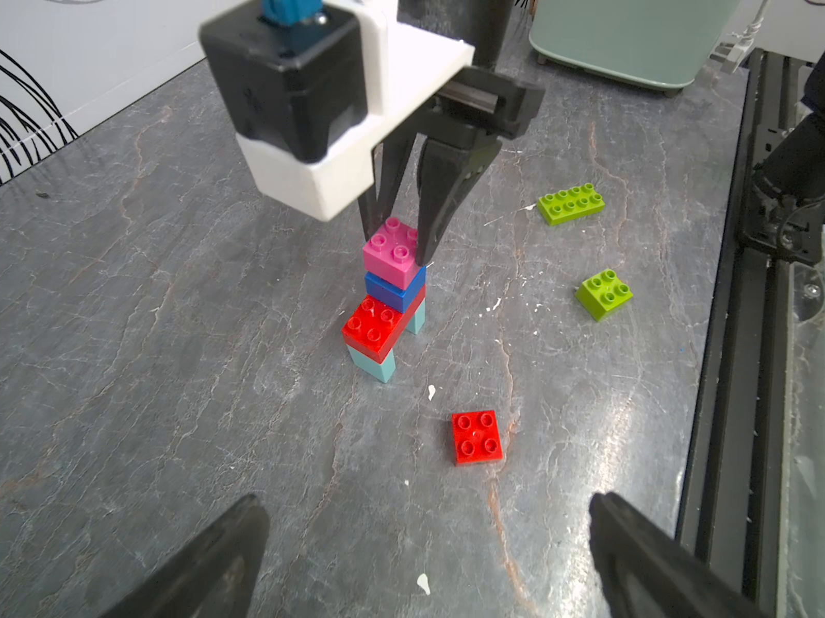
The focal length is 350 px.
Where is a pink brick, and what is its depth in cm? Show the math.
Position in the image: (391, 247)
Edge pixels: (380, 277), (409, 227)
Apparent span = √((409 - 380)² + (277 - 227)²) = 58 px
True span ≈ 3.5 cm
Distance from the camera = focal length × true span / apparent span = 350 × 3.5 / 58 = 21.1 cm
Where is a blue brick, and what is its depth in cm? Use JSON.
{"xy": [397, 297], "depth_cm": 22.9}
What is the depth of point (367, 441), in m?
0.26
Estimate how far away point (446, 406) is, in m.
0.27
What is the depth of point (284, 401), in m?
0.27
